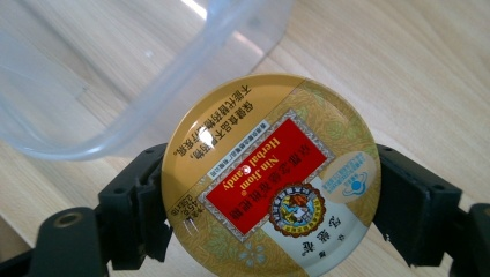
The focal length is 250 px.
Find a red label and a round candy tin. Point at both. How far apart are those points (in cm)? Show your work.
Red label: pixel (287, 157), depth ~ 7.1 cm
Round candy tin: pixel (271, 173), depth ~ 7.2 cm
Difference across the image ~ 0.6 cm
Depth difference = 7.2 - 7.1 = 0.1 cm
Distance = sqrt(difference across the image**2 + depth difference**2) = sqrt(0.6**2 + 0.1**2) = 0.6 cm
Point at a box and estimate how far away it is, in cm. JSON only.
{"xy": [111, 64], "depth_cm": 21.0}
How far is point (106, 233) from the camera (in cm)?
6.2
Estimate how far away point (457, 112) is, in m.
0.205
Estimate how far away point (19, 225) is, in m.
0.189
